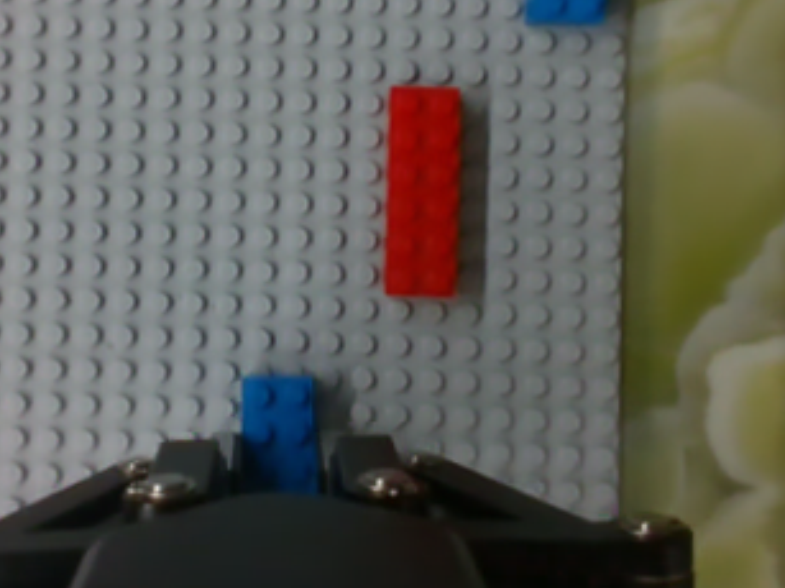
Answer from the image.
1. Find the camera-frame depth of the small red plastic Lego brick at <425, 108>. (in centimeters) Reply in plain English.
Along the camera's viewing axis, the small red plastic Lego brick at <425, 108> is 25.9 centimeters out.
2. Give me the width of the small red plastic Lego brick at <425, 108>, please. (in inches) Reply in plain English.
The small red plastic Lego brick at <425, 108> measures 0.6 inches across.
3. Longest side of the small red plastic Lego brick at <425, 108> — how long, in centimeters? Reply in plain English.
In real life, the small red plastic Lego brick at <425, 108> is about 4.6 centimeters long.
